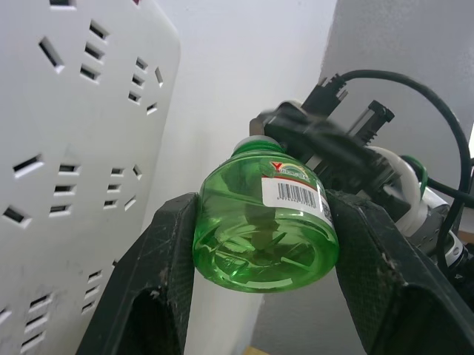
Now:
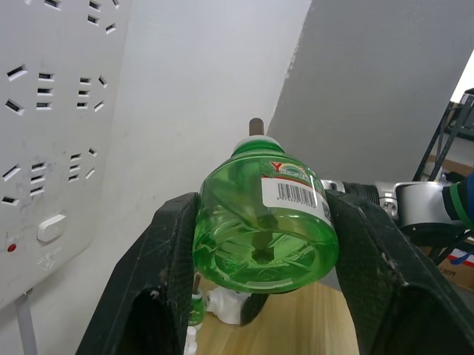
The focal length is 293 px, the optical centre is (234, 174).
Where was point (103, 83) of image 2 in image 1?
[137, 174]
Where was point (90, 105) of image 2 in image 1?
[120, 202]
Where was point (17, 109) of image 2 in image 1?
[24, 217]
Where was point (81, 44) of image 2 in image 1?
[118, 126]
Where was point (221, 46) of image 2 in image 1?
[242, 131]
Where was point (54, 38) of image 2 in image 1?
[87, 118]
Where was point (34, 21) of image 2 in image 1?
[66, 96]
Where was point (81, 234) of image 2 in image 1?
out of view
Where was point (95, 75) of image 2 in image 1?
[129, 165]
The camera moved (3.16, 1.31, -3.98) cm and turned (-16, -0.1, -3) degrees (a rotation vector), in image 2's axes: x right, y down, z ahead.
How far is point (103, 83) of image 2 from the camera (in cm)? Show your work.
Same point in image 1: (137, 174)
Lens distortion: small
With the camera's turn undone = (137, 174) rotated by (16, 0.1, 3) degrees = (136, 85)
Disparity in x = 136 - 103 = 33 px
Pixels from centre = 136 - 234 = -98 px
Depth = (focal length * move right - pixels from centre * move ahead) / disparity = (293 * 3.16 - (-98) * (-3.98)) / 33 = (925.88 - 390.04) / 33 = 535.84 / 33 = 16.2 cm
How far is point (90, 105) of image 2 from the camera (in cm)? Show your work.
Same point in image 1: (120, 202)
Lens distortion: small
With the camera's turn undone = (120, 202) rotated by (16, 0.1, 3) degrees = (120, 113)
Disparity in x = 120 - 90 = 30 px
Pixels from centre = 120 - 234 = -114 px
Depth = (focal length * move right - pixels from centre * move ahead) / disparity = (293 * 3.16 - (-114) * (-3.98)) / 30 = (925.88 - 453.72) / 30 = 472.16 / 30 = 15.7 cm
